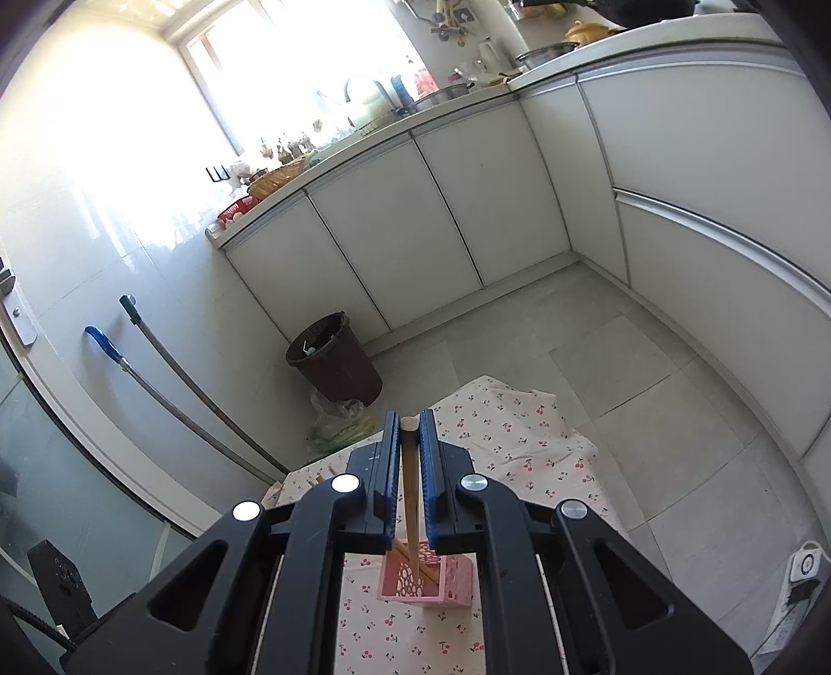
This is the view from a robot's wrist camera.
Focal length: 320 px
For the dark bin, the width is 8.5 inches.
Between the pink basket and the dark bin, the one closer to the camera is the pink basket.
